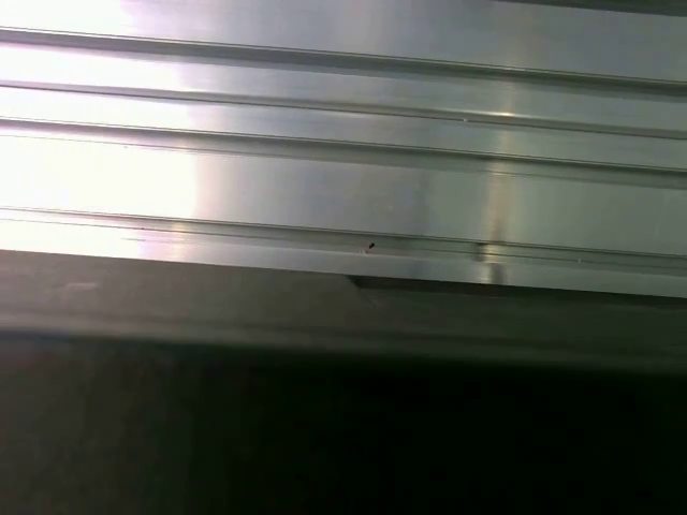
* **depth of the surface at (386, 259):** 8 inches
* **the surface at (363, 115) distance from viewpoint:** 8 inches
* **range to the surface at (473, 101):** 7 inches
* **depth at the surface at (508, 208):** 8 inches
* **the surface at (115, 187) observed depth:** 8 inches
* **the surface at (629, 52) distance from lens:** 7 inches
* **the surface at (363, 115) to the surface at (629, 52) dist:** 5 inches
